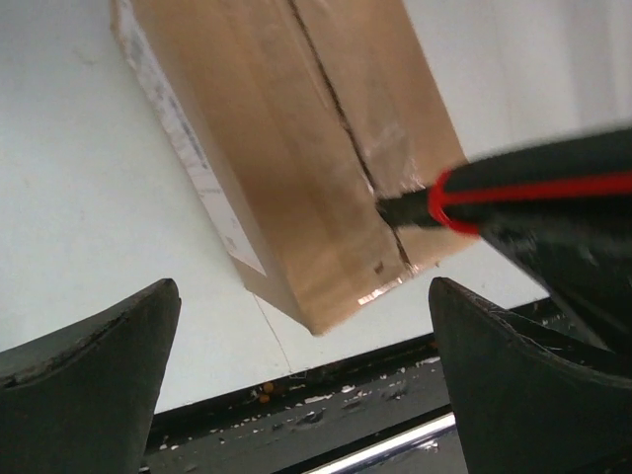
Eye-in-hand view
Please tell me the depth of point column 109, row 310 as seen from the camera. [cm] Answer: 11.0
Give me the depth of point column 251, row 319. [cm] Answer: 27.1
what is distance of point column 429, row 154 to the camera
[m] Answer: 0.178
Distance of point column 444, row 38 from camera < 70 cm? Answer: yes
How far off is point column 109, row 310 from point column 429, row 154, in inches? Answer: 5.2
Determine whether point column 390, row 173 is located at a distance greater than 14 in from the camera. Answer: no
